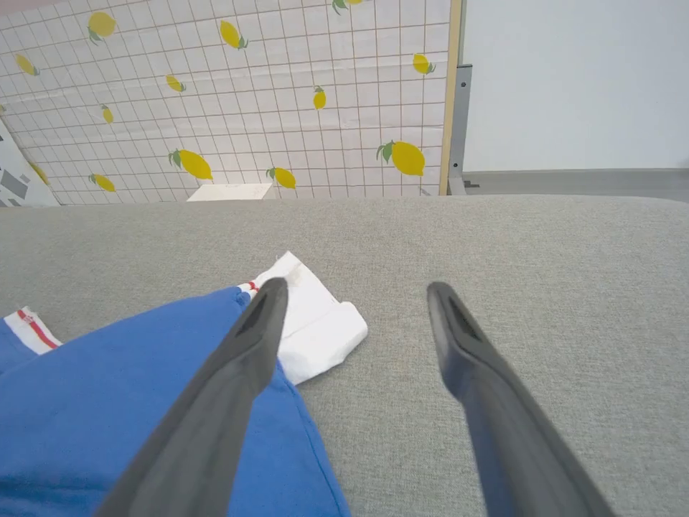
So is the spot at [55, 345] further from the camera than 20 centimeters, would you say? -> yes
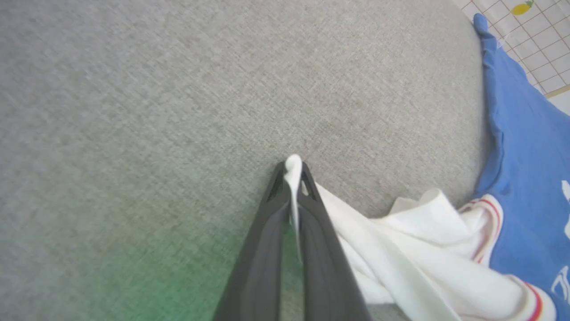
So is the spot at [339, 13] further from the camera than 5.7 centimeters, would you say? -> yes
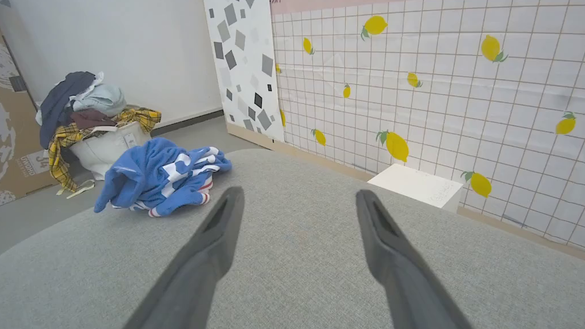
So is the spot at [194, 11] further from the camera than 300 centimeters, would you say? -> no
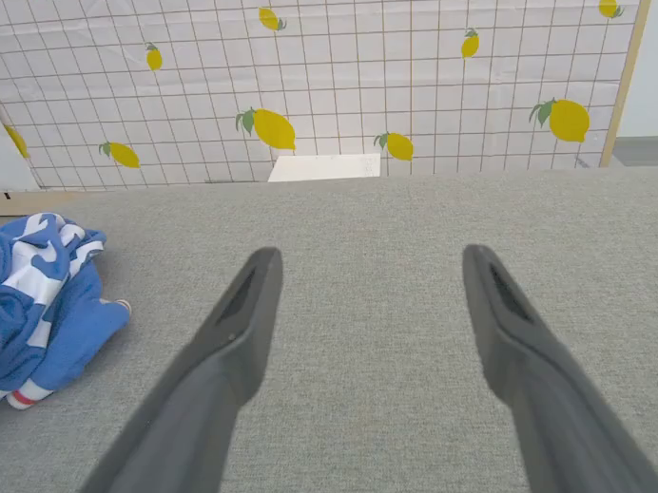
So is the spot at [628, 142] further from the camera than 70 centimeters, would you say? -> yes
